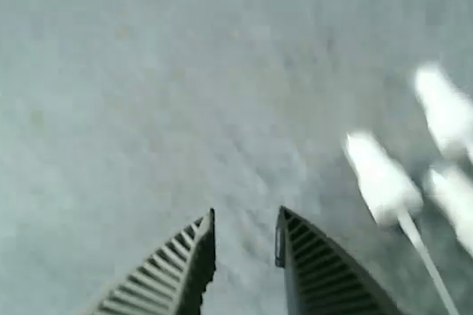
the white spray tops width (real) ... 20 mm.
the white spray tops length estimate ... 42 mm.
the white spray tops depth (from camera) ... 178 mm.
